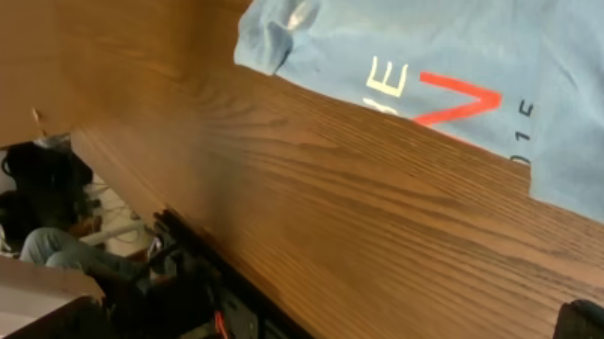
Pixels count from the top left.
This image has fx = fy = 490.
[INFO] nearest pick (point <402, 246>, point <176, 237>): point <402, 246>
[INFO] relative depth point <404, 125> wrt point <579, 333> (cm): 25.1
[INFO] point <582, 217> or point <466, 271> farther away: point <466, 271>
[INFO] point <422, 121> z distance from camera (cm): 31.6
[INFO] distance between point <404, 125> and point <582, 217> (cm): 12.7
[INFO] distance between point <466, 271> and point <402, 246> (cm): 5.3
